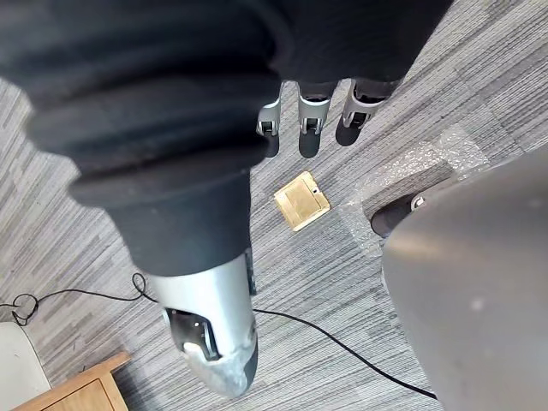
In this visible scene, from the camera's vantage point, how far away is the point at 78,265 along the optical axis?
3.265 ft

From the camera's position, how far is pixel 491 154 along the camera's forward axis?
48.9 cm

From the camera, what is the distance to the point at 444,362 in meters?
0.106

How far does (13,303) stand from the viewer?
47.85 inches

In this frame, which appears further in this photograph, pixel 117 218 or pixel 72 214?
pixel 72 214

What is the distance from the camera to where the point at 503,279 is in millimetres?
85

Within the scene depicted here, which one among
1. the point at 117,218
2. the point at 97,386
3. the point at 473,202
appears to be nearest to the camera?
the point at 117,218

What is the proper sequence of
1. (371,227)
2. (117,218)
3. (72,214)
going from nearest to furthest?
(117,218), (371,227), (72,214)

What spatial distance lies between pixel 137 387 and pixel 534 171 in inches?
44.74

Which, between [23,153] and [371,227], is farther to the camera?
[23,153]

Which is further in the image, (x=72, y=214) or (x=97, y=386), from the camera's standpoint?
(x=72, y=214)

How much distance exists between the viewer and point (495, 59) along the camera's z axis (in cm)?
47.7

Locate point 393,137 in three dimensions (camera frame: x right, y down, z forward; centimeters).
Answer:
(27.4, -16.5, 55.3)

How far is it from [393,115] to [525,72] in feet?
0.755

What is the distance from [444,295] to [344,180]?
0.520m

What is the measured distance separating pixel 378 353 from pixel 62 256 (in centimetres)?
117.6

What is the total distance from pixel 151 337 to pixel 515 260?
0.978 metres

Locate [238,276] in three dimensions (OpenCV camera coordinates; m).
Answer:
(-0.007, 0.015, 0.063)

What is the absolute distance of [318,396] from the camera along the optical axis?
0.645 metres

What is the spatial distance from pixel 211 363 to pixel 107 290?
3.450 ft

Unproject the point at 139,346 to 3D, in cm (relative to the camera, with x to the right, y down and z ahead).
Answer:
(-42.5, 44.7, 87.3)

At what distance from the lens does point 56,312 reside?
1.058 metres

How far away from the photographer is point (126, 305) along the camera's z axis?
2.938ft
